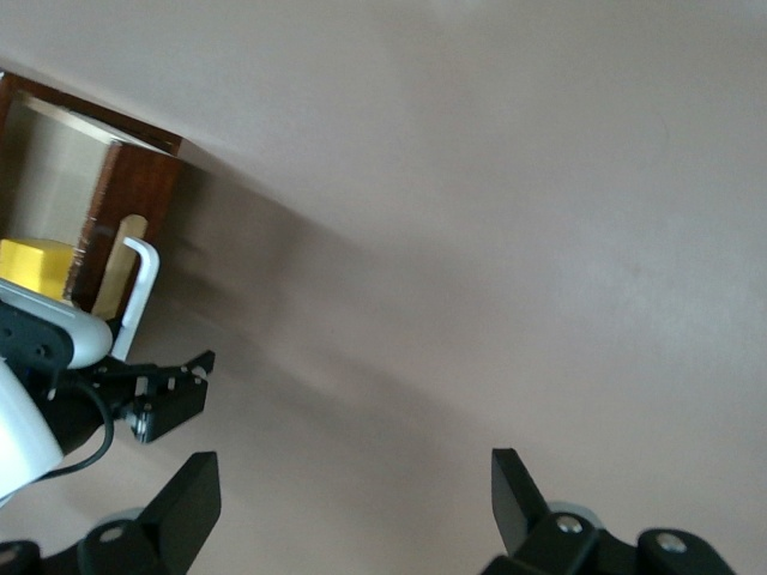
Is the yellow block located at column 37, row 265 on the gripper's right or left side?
left
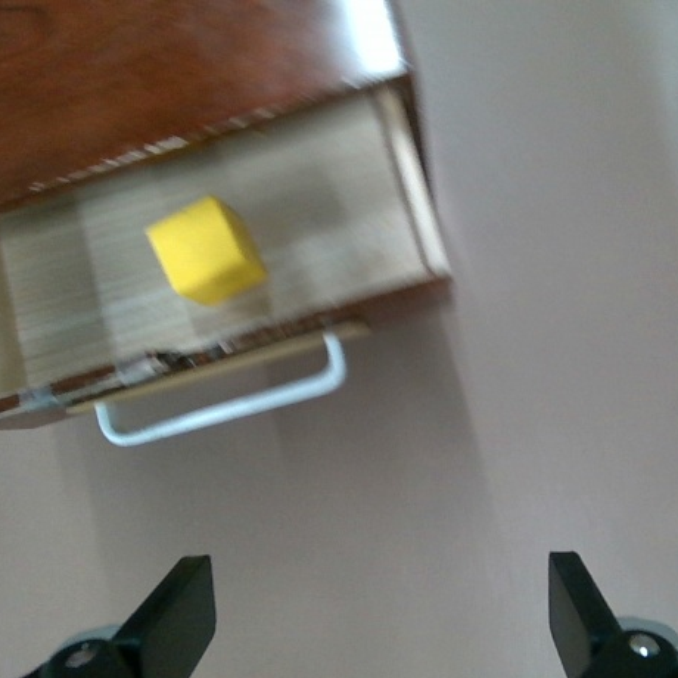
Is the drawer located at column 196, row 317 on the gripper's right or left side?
left
